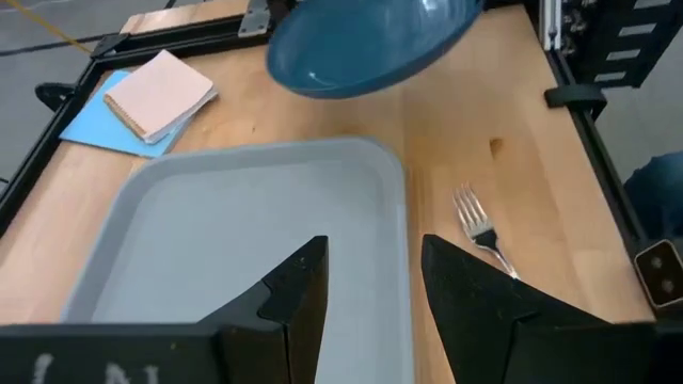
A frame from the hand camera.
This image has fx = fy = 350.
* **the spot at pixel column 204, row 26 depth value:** 0.613 metres
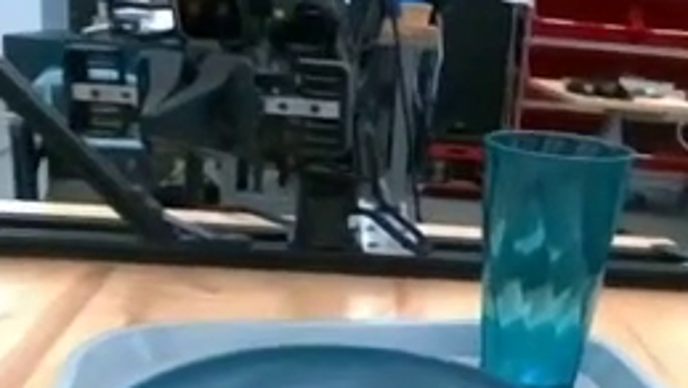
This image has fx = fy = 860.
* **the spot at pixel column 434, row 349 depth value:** 0.588 metres
